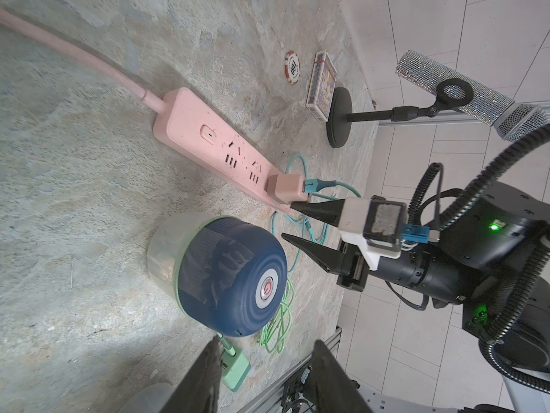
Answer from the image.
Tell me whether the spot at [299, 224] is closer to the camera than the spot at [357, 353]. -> yep
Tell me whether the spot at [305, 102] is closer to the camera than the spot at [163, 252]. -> nope
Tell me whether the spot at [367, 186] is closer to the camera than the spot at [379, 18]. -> nope
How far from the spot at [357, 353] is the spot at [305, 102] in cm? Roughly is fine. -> The vector from the spot at [305, 102] to the spot at [357, 353] has a length of 79 centimeters.
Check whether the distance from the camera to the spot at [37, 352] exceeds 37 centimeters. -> nope
